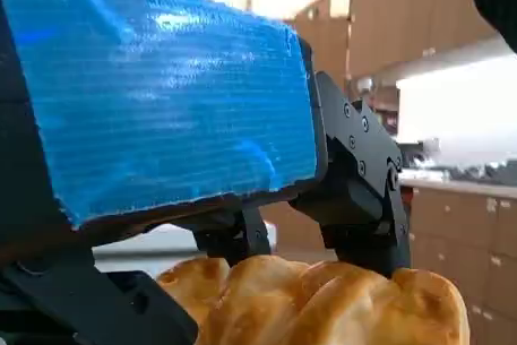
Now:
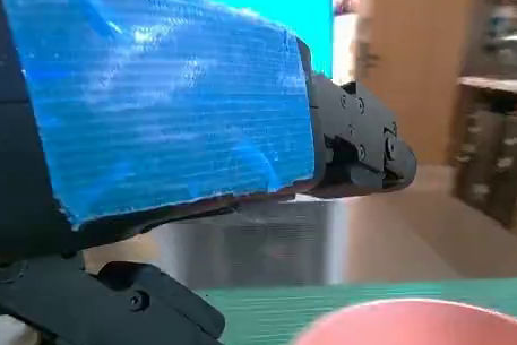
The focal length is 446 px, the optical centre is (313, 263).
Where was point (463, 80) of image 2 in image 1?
hidden
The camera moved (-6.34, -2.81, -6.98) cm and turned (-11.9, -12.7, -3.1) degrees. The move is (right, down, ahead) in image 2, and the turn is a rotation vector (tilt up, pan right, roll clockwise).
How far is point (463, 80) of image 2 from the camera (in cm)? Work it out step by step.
Same point in image 1: hidden, so can't triangulate
Depth by eye ≈ 328.1 cm
